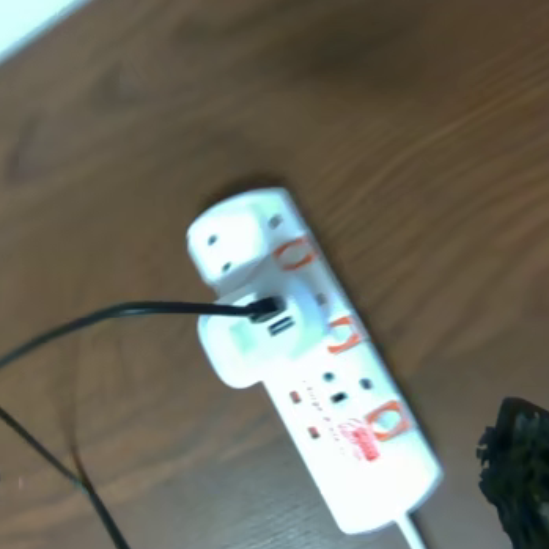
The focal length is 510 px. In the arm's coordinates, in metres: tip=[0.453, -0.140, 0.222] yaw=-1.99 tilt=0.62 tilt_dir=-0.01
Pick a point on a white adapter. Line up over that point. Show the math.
White adapter: pixel (302, 351)
Where the gripper would land: (317, 377)
Error right in the picture ≈ -0.006 m
Error up in the picture ≈ 0.015 m
Picture right, in the arm's axes = (cos(yaw), sin(yaw)) = (cos(-1.99), sin(-1.99)) = (-0.407, -0.913)
Picture up, in the arm's axes = (-sin(yaw), cos(yaw)) = (0.913, -0.407)
Move = error right × picture right + error up × picture up = -0.006 × (-0.407, -0.913) + 0.015 × (0.913, -0.407) = (0.016, -0.001) m
Target = tip + move = (0.453, -0.140) + (0.016, -0.001) = (0.469, -0.141) m
Distance to move = √(0.016² + (-0.001)²) = 0.016 m
Lined up to begin with (within 0.02 m)? 0.016 < 0.02, so yes
